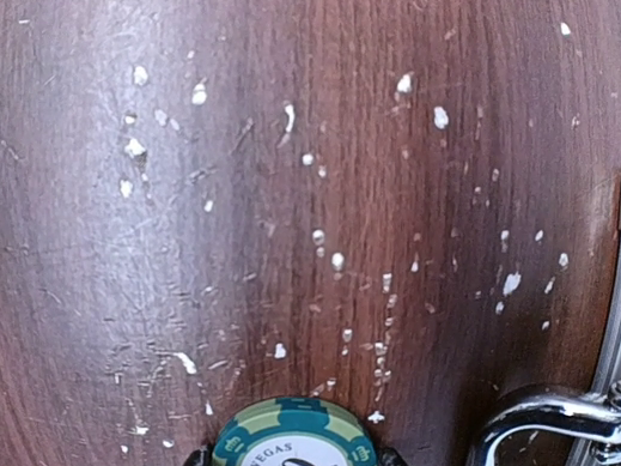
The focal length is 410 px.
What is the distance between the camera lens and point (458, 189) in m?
0.080

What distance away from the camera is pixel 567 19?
75mm

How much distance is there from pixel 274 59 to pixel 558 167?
0.066 meters

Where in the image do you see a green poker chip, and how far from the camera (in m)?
(292, 460), 0.084 m

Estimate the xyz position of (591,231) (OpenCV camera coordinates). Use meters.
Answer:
(0.069, -0.001, 0.084)

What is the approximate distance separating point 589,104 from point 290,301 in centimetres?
8.4

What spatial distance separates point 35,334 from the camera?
0.081 metres

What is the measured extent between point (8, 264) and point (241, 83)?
69mm

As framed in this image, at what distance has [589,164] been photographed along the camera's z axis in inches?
3.18

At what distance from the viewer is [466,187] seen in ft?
0.263

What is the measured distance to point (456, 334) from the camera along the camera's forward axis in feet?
0.282

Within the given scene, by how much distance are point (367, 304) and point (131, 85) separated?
0.067 metres

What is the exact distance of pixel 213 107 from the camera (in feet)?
0.246

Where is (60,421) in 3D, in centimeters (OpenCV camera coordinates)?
(-6.6, 5.0, 8.6)

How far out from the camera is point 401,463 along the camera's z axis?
79 mm
